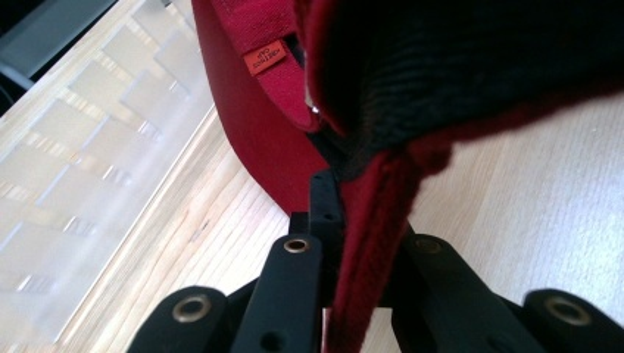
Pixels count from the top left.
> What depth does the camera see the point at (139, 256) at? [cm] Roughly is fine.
22 centimetres.
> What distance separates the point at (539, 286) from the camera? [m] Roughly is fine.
0.15 metres.
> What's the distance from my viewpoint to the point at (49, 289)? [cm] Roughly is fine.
20 centimetres.
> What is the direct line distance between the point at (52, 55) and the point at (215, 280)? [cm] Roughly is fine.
176 centimetres.
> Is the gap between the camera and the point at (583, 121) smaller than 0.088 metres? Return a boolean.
False
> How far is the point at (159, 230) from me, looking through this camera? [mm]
231 millimetres.
